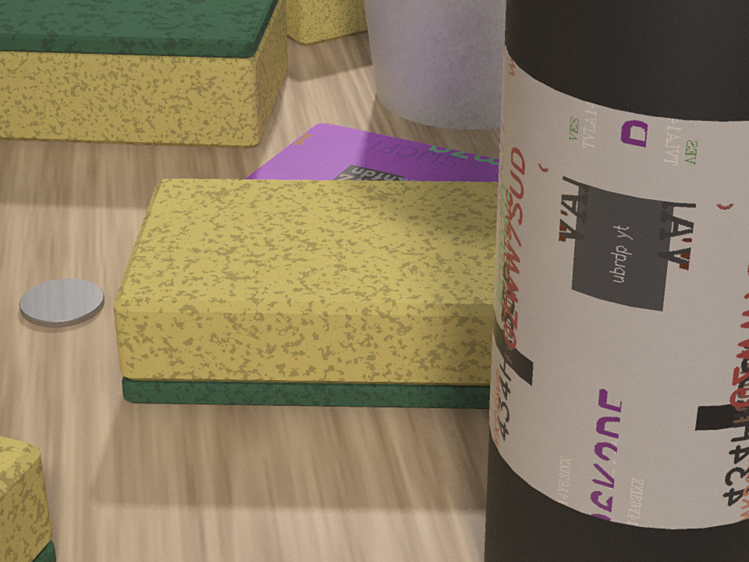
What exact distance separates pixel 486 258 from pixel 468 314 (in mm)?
23

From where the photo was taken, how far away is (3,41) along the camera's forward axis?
46.1 cm

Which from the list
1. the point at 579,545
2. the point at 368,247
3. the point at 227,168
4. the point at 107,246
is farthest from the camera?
the point at 227,168

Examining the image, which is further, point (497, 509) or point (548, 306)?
point (497, 509)

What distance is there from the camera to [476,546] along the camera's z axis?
12.14 inches

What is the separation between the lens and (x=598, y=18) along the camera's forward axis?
21.3 centimetres

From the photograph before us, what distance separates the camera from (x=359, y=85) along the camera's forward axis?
0.518 metres

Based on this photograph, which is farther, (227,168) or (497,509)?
(227,168)

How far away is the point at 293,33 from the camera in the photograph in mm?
550

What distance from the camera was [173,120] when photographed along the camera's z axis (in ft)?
1.540

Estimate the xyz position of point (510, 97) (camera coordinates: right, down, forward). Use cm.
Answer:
(2.2, -2.9, 23.7)

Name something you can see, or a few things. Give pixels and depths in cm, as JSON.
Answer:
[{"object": "coin", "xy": [62, 303], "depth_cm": 38.9}]

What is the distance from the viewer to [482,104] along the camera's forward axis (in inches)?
18.89

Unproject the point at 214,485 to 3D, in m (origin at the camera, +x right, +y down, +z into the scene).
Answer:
(-0.035, 0.045, 0.327)

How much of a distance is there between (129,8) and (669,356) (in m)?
0.292

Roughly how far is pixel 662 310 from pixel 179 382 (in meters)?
0.151

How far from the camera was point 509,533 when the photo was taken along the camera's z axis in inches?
10.76
